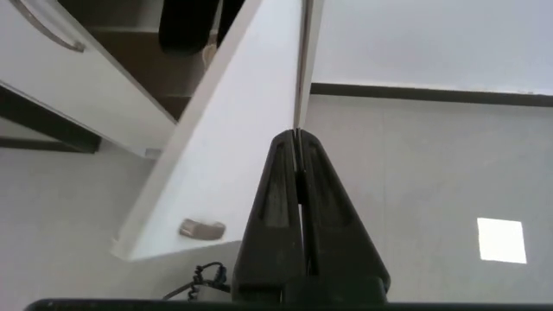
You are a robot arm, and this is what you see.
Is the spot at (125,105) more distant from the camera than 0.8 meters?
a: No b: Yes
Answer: a
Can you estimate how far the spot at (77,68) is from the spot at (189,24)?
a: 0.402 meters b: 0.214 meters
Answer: b
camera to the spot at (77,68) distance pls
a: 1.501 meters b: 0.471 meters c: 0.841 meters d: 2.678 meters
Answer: b
